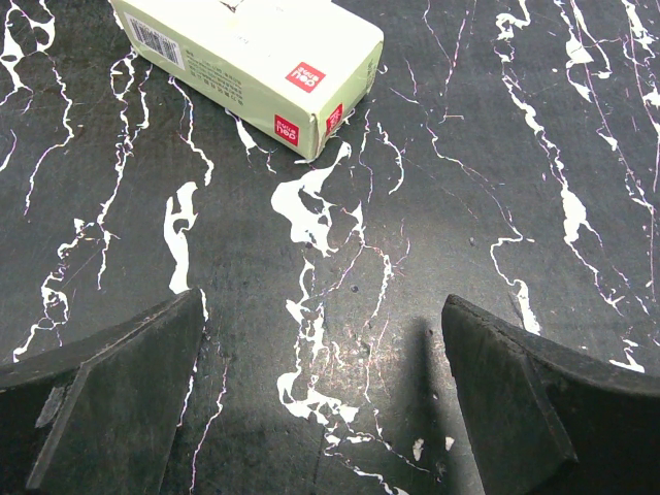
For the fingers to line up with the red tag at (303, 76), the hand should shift 6 mm to the left.
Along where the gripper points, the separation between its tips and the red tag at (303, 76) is 76 mm.
